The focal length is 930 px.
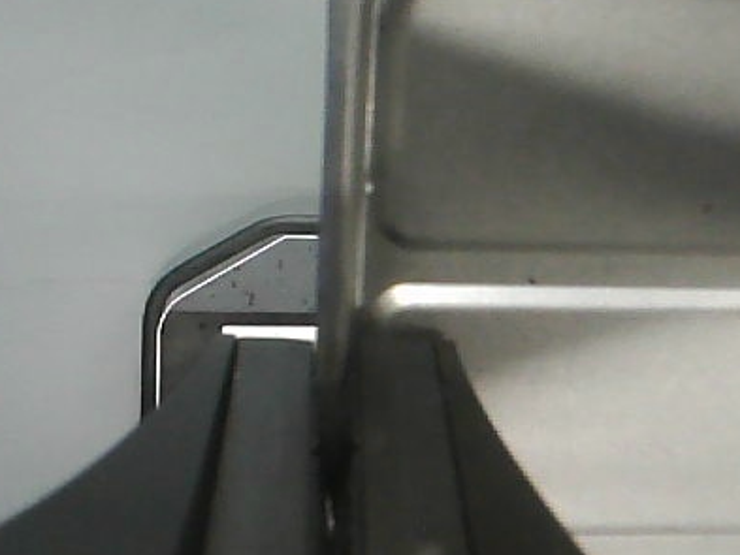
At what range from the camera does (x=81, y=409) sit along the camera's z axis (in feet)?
3.302

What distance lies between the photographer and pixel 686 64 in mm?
163

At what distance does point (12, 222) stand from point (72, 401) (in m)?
0.207

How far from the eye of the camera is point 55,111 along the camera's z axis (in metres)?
0.906

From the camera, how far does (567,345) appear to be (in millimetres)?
183

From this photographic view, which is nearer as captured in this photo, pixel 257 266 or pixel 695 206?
pixel 695 206

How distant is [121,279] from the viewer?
3.209 feet

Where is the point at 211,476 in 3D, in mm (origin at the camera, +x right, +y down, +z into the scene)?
(-16, 20, 95)

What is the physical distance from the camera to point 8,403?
3.188 feet

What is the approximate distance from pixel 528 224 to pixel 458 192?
0.62 inches

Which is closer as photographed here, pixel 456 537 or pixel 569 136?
pixel 456 537

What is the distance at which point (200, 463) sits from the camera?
0.310 feet

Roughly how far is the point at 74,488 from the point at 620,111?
116mm

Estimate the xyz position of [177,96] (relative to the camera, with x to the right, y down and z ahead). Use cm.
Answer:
(-19.8, -18.6, 92.6)

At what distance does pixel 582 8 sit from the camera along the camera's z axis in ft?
0.505

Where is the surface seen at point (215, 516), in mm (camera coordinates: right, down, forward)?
(-15, 24, 93)

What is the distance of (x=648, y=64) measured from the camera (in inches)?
6.35

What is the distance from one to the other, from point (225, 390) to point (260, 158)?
87.1 cm

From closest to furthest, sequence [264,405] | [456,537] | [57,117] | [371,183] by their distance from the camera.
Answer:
[456,537] < [264,405] < [371,183] < [57,117]

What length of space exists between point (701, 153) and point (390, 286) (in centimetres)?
6.2

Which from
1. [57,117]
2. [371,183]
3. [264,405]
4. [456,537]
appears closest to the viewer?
[456,537]

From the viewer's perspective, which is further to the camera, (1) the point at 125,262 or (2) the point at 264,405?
(1) the point at 125,262
